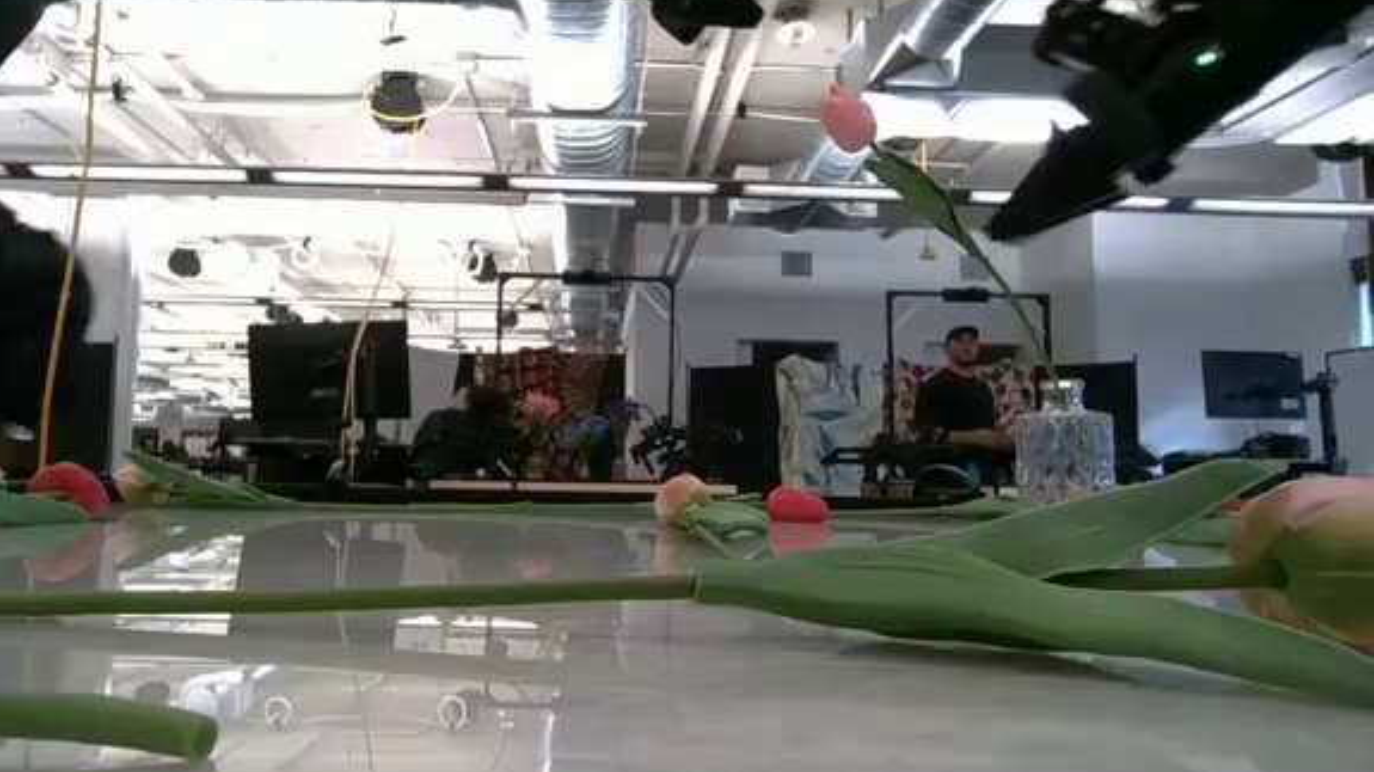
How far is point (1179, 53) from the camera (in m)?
0.418
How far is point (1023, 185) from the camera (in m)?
0.459
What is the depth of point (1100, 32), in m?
0.423
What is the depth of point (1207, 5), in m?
0.415
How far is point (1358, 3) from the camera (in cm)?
38.4
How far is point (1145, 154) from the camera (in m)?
0.380
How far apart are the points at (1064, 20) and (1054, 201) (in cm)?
9.8
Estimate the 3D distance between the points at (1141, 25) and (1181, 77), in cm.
3.8
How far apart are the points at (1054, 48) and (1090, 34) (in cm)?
2.7
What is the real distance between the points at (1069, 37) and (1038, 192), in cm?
8.5
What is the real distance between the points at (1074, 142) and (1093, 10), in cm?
7.3
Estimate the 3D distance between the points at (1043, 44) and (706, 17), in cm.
19.8
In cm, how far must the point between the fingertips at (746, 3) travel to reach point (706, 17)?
4.0
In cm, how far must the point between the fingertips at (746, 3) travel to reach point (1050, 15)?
17.1
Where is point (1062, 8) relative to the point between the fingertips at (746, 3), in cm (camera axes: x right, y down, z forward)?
17.1, 1.3, -2.0
